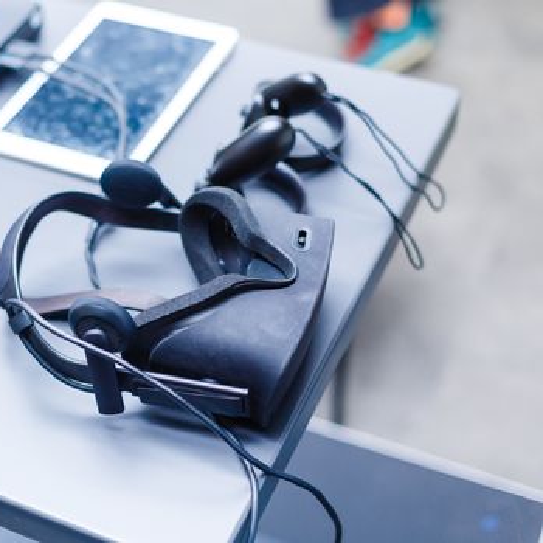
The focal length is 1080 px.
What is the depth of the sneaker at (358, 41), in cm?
205.3
